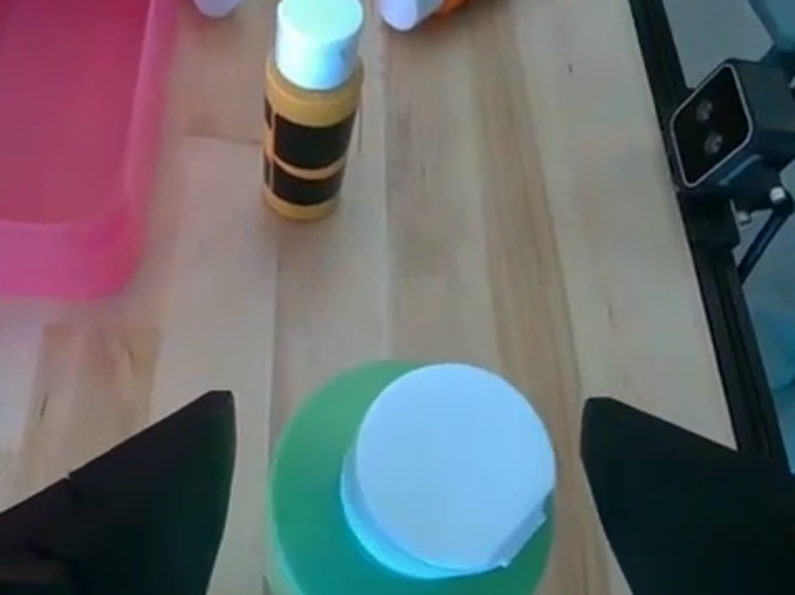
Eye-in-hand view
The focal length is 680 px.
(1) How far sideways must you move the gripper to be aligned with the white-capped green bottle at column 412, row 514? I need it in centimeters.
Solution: Left 0.2cm.
